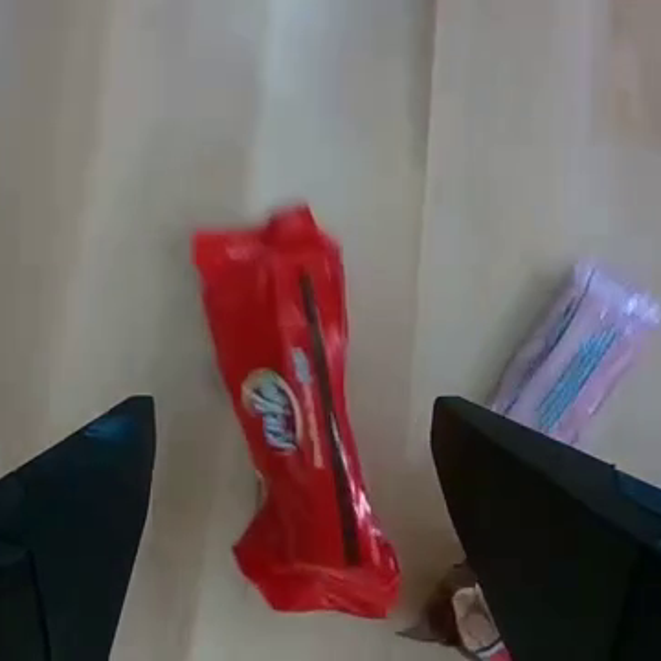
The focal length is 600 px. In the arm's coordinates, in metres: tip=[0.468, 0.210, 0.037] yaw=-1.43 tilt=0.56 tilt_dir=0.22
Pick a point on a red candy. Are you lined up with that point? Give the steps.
Red candy: at (300, 436)
Going straight down, the gripper lands at: (308, 436)
Error right in the picture ≈ -0.002 m
Error up in the picture ≈ 0.000 m
Picture right, in the arm's axes = (cos(yaw), sin(yaw)) = (cos(-1.43), sin(-1.43)) = (0.140, -0.990)
Picture up, in the arm's axes = (-sin(yaw), cos(yaw)) = (0.990, 0.140)
Move = error right × picture right + error up × picture up = -0.002 × (0.140, -0.990) + 0.000 × (0.990, 0.140) = (0.000, 0.002) m
New position = tip + move = (0.468, 0.210) + (0.000, 0.002) = (0.468, 0.212) m
Distance to move = √(0.000² + 0.002²) = 0.002 m
Lined up (within 0.02 m)? 0.002 < 0.02, so yes
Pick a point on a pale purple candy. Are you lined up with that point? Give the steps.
Pale purple candy: at (579, 349)
Going straight down, the gripper lands at: (308, 436)
Error right in the picture ≈ 0.063 m
Error up in the picture ≈ 0.020 m
Picture right, in the arm's axes = (cos(yaw), sin(yaw)) = (cos(-1.43), sin(-1.43)) = (0.140, -0.990)
Picture up, in the arm's axes = (-sin(yaw), cos(yaw)) = (0.990, 0.140)
Move = error right × picture right + error up × picture up = 0.063 × (0.140, -0.990) + 0.020 × (0.990, 0.140) = (0.029, -0.060) m
New position = tip + move = (0.468, 0.210) + (0.029, -0.060) = (0.497, 0.150) m
Distance to move = √(0.029² + (-0.060)²) = 0.067 m
Lined up (within 0.02 m)? 0.067 ≥ 0.02, so no
